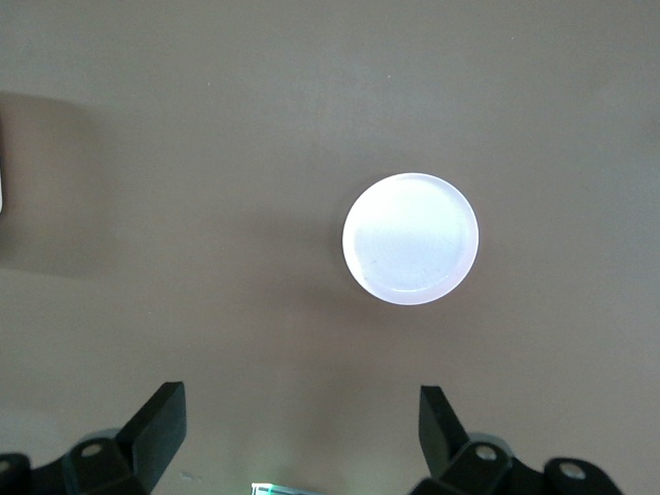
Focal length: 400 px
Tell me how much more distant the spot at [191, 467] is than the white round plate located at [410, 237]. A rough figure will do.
111 mm.

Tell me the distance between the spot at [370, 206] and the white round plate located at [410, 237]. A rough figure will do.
73 mm.

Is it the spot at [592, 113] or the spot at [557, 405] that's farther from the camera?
The spot at [557, 405].

